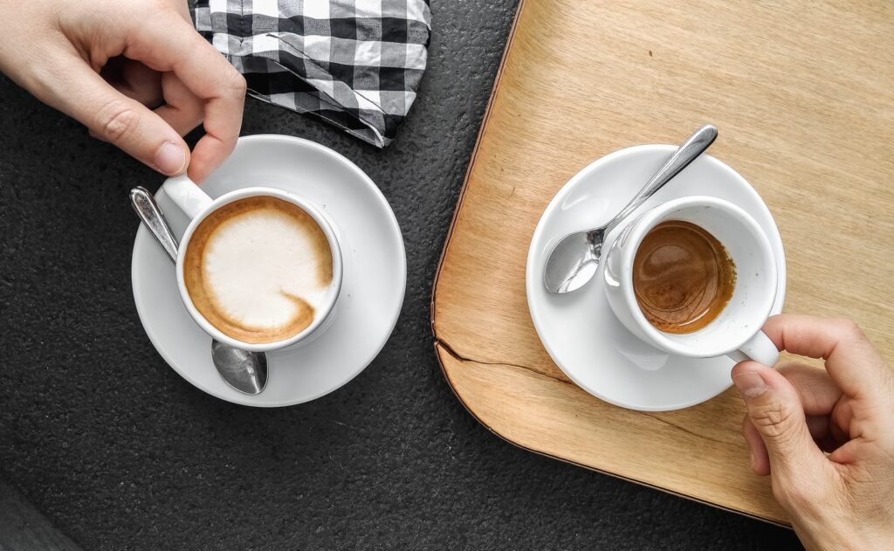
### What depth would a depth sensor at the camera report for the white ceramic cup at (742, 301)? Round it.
Around 33 centimetres

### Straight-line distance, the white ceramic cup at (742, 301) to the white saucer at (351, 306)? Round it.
Around 17 centimetres

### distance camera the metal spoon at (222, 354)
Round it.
Around 36 centimetres

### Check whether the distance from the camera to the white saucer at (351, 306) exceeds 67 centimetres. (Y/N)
N

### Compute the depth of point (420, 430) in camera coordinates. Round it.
Around 41 centimetres

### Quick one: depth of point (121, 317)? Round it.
Around 41 centimetres

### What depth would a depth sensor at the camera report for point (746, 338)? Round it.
Around 31 centimetres

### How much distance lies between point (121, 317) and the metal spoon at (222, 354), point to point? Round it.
Around 8 centimetres

